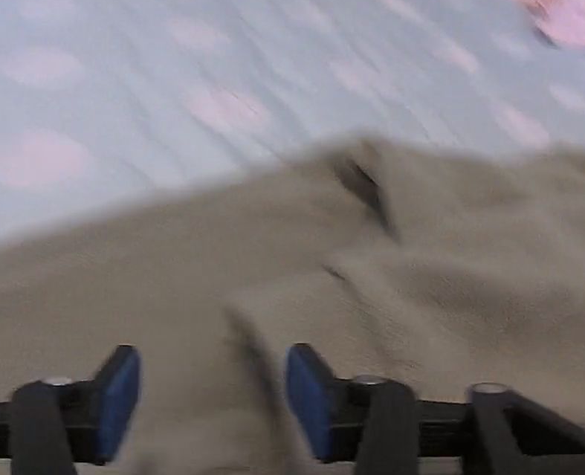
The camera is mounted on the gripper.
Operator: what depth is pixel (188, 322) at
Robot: The camera is 27.6 centimeters from pixel (188, 322).
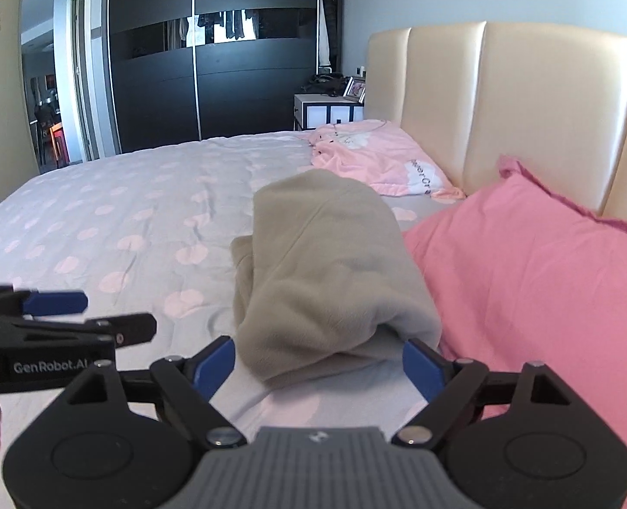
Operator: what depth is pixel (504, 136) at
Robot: The camera is 63.9 centimeters from pixel (504, 136).
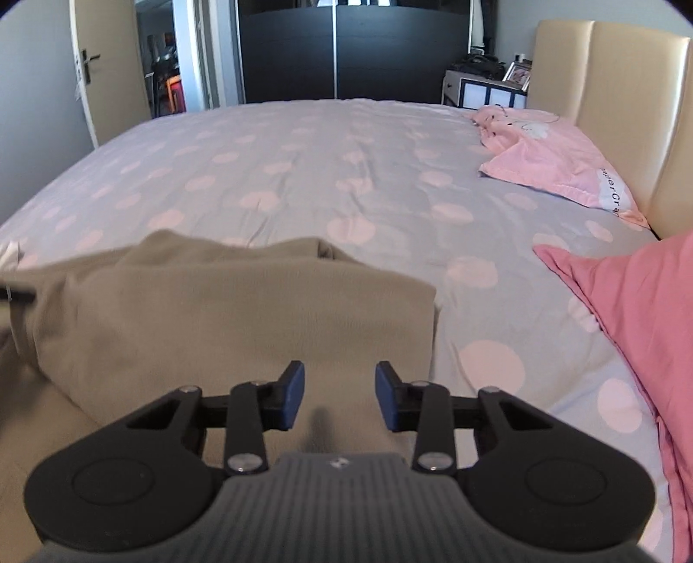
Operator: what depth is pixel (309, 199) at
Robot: The camera is 53.1 centimeters from pixel (309, 199).
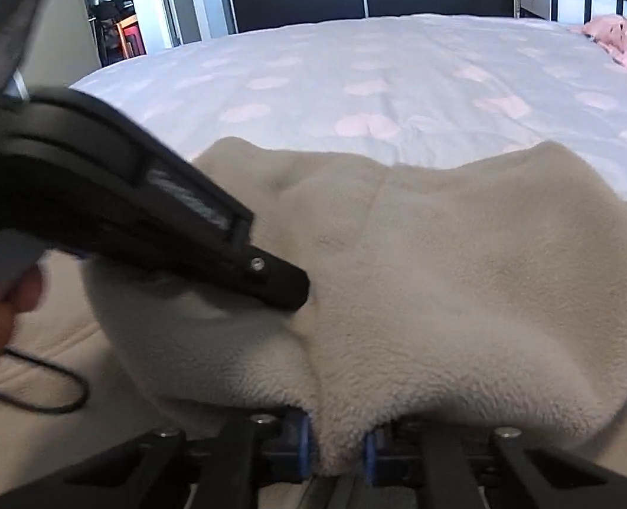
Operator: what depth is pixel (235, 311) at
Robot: The camera is 15.0 centimeters from pixel (235, 311).
